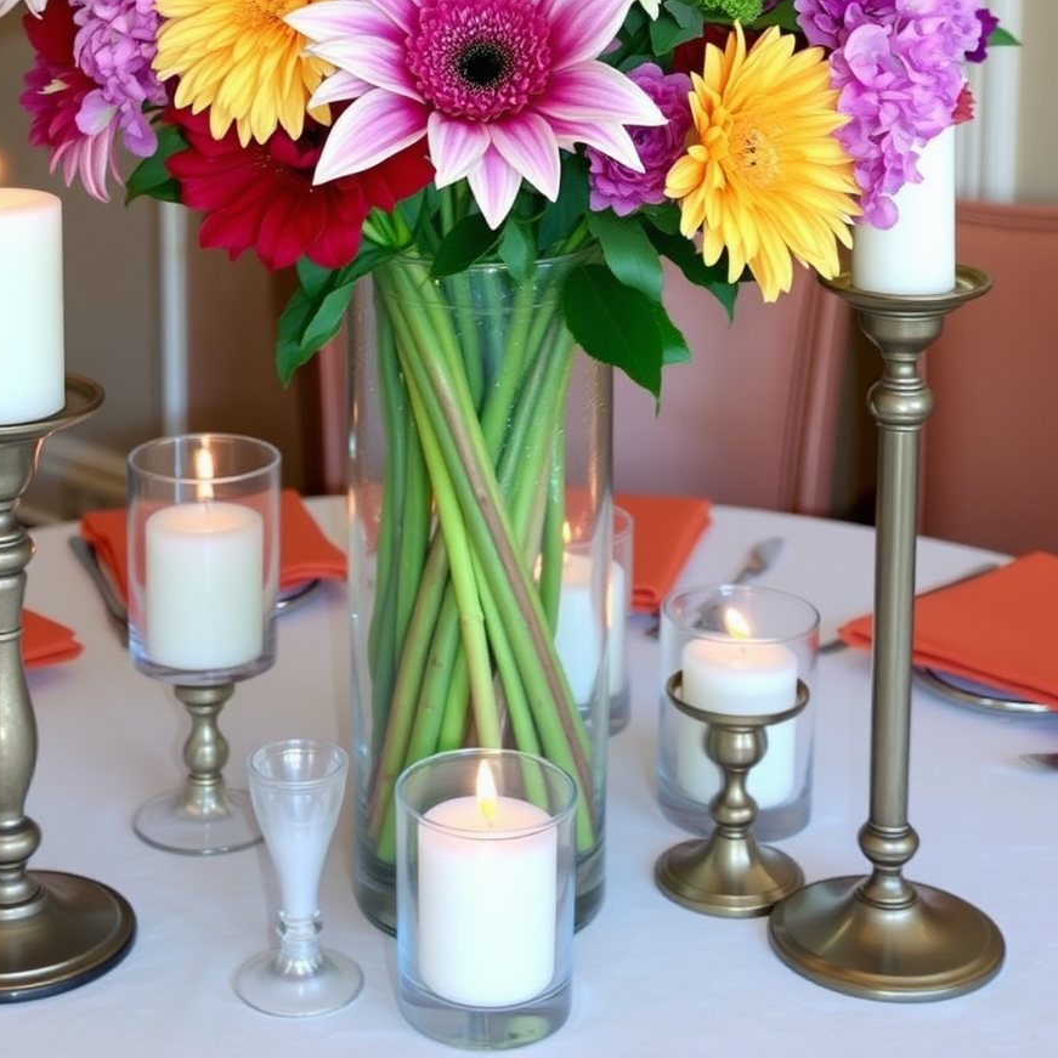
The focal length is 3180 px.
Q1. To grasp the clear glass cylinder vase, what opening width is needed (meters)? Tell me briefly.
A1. Around 0.11 meters across.

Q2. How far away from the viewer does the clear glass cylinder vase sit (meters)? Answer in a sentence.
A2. The depth is 1.37 meters.

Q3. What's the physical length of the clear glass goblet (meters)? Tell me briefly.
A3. close to 0.12 meters

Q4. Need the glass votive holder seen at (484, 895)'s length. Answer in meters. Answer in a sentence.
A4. It's about 0.12 meters long.

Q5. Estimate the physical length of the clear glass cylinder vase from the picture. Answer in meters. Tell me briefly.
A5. close to 0.29 meters

